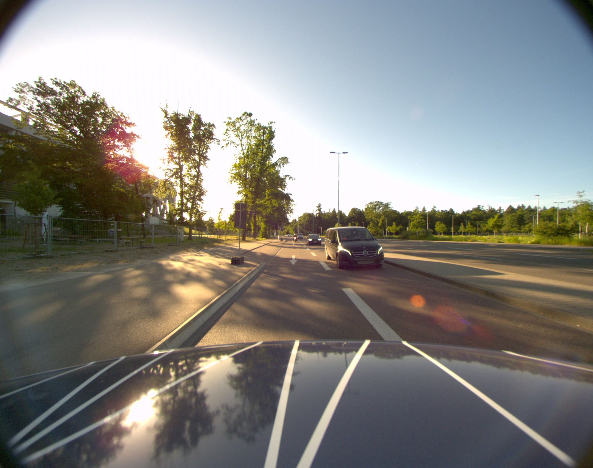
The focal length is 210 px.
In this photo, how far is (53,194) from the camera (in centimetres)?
1393

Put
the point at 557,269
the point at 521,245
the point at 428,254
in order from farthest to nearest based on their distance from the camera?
the point at 521,245
the point at 428,254
the point at 557,269

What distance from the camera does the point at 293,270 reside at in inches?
384

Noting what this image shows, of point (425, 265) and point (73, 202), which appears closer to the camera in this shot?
point (425, 265)

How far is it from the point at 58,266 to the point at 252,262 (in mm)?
8138

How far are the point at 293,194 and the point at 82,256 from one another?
39.4 m

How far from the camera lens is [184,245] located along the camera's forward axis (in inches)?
917

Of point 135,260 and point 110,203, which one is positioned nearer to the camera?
point 135,260

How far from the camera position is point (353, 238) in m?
11.1

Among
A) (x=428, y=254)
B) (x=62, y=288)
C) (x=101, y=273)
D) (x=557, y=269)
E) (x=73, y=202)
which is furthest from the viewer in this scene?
(x=73, y=202)

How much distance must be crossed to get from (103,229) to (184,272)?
28376 mm

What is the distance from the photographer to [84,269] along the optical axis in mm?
8389

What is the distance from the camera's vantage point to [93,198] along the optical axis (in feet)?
78.1

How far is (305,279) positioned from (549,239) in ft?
94.0

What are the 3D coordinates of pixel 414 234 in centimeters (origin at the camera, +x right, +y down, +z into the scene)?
(2533, -33, 4510)

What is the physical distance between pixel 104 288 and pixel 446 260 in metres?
14.5

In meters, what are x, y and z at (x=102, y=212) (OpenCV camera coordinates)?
(-24.94, -3.02, 26.64)

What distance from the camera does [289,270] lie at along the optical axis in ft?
32.0

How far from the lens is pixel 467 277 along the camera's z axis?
21.5 feet

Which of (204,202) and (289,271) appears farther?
(204,202)

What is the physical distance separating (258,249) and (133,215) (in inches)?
635

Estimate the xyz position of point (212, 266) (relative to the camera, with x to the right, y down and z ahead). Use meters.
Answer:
(-4.03, 1.43, 9.82)

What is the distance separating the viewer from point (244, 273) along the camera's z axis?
8.20m
